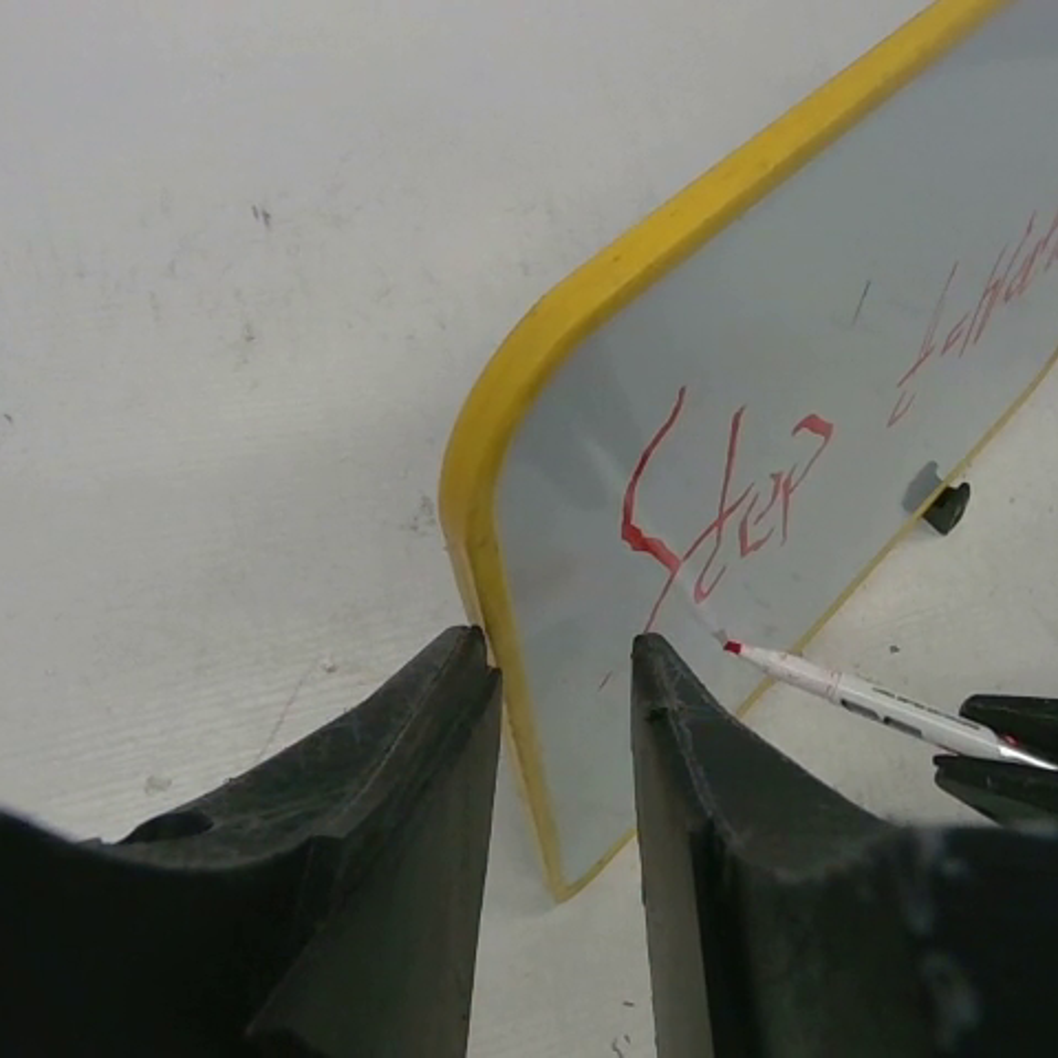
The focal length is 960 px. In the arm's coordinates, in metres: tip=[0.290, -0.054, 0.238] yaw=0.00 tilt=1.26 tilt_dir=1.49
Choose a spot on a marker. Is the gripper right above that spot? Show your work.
Marker: at (962, 737)
Where the gripper would land: (523, 688)
Error right in the picture ≈ 0.138 m
Error up in the picture ≈ 0.007 m (measured in the arm's xy plane; from this camera angle, the point appears below the landing spot)
Picture right, in the arm's axes = (cos(yaw), sin(yaw)) = (cos(0.00), sin(0.00)) = (1.000, 0.000)
Picture up, in the arm's axes = (-sin(yaw), cos(yaw)) = (0.000, 1.000)
Move = error right × picture right + error up × picture up = 0.138 × (1.000, 0.000) + 0.007 × (0.000, 1.000) = (0.138, 0.007) m
Target = tip + move = (0.290, -0.054) + (0.138, 0.007) = (0.428, -0.047) m
Length of the move = √(0.138² + 0.007²) = 0.138 m
Lined up (within 0.02 m)? 0.138 ≥ 0.02, so no
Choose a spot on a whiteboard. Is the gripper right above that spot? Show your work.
Whiteboard: at (735, 397)
Where the gripper would land: (523, 688)
Error right in the picture ≈ 0.033 m
Error up in the picture ≈ 0.050 m
Picture right, in the arm's axes = (cos(yaw), sin(yaw)) = (cos(0.00), sin(0.00)) = (1.000, 0.000)
Picture up, in the arm's axes = (-sin(yaw), cos(yaw)) = (0.000, 1.000)
Move = error right × picture right + error up × picture up = 0.033 × (1.000, 0.000) + 0.050 × (0.000, 1.000) = (0.033, 0.050) m
Target = tip + move = (0.290, -0.054) + (0.033, 0.050) = (0.323, -0.004) m
Length of the move = √(0.033² + 0.050²) = 0.060 m
Lined up (within 0.02 m)? 0.060 ≥ 0.02, so no
